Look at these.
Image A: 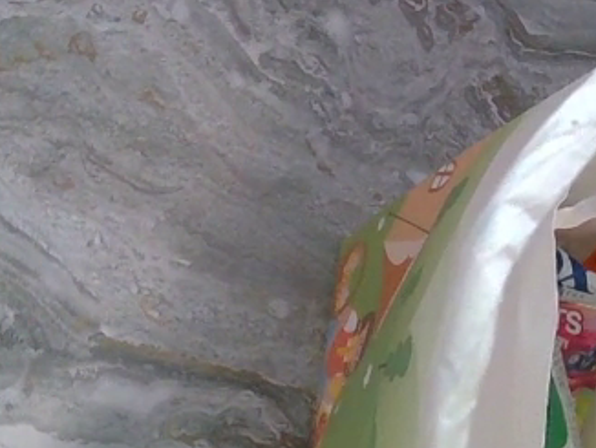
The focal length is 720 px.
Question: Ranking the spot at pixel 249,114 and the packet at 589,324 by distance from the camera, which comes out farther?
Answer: spot at pixel 249,114

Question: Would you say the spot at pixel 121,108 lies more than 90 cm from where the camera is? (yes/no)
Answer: No.

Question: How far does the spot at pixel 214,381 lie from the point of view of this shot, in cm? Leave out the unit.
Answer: 35.7

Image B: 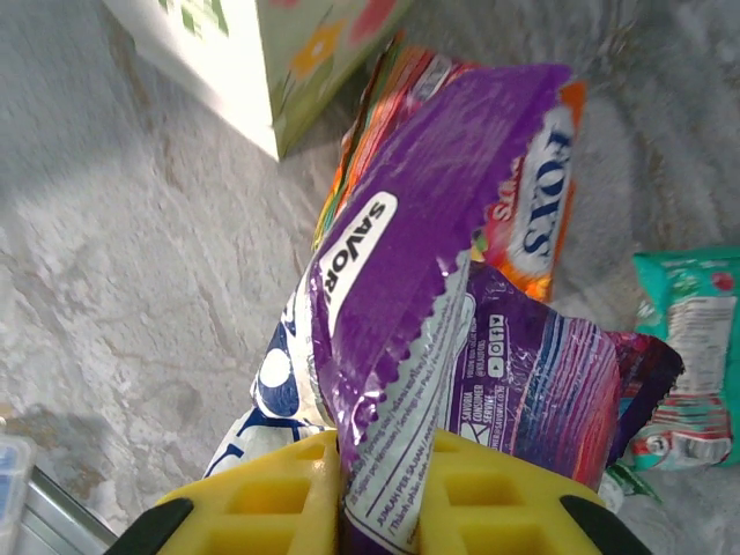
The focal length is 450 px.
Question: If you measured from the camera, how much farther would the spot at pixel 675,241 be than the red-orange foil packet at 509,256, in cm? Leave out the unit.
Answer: 5.0

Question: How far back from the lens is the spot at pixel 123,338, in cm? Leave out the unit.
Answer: 25.9

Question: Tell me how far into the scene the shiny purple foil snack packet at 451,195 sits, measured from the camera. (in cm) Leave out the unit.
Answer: 6.3

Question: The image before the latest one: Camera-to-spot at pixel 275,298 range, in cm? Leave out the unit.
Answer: 37.5

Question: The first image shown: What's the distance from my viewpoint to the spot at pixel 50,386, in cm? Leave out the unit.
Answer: 34.0

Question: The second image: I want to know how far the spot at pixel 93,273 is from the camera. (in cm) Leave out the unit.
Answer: 25.9

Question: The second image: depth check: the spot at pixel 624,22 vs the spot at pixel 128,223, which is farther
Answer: spot at pixel 624,22

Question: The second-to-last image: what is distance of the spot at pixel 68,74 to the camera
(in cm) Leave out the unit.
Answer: 38.1

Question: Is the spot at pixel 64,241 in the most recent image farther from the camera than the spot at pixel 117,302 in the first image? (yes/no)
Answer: No.

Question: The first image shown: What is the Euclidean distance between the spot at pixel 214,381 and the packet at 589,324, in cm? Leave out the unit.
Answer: 18.1

